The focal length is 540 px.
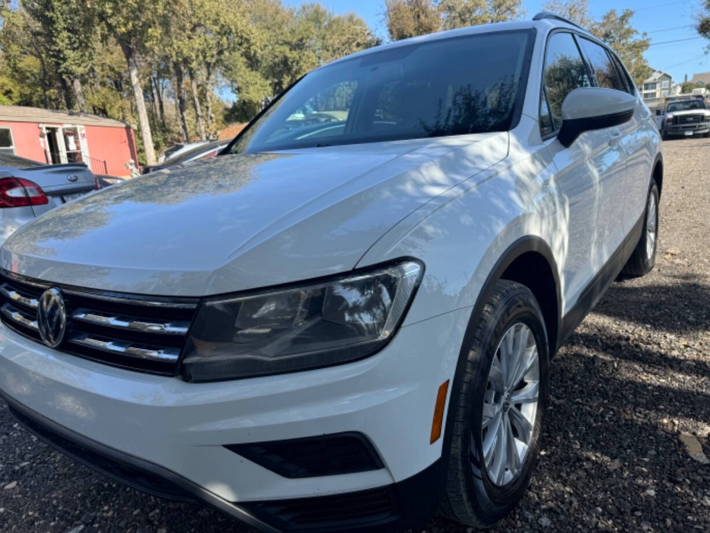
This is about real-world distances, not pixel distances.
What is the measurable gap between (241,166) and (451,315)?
1.27 metres

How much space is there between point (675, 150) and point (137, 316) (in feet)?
65.8

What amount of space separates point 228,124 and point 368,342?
173ft

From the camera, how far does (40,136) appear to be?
78.6 ft

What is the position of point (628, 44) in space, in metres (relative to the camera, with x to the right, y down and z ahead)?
(21.96, -17.86, 43.63)

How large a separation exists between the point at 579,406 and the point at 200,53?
33868 millimetres

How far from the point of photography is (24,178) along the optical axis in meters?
3.70

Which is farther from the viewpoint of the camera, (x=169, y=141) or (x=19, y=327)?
(x=169, y=141)

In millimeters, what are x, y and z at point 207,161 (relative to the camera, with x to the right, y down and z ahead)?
(-734, -523, 2681)

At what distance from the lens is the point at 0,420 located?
9.19 feet

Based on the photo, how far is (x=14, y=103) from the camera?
37.7 metres

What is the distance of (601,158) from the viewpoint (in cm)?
276

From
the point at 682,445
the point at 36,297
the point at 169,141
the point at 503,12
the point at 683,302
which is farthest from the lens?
the point at 169,141

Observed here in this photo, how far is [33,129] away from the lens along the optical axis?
23.6m

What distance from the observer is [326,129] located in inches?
110

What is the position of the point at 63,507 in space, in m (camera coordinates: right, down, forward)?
(-1.14, 0.94, 2.10)

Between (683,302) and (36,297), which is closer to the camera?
(36,297)

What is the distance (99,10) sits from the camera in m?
23.0

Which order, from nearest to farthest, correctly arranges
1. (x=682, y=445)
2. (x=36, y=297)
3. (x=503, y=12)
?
(x=36, y=297)
(x=682, y=445)
(x=503, y=12)

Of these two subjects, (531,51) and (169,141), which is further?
(169,141)

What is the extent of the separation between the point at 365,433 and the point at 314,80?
2501 millimetres

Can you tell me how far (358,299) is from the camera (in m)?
1.33

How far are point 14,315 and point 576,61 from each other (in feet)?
9.90
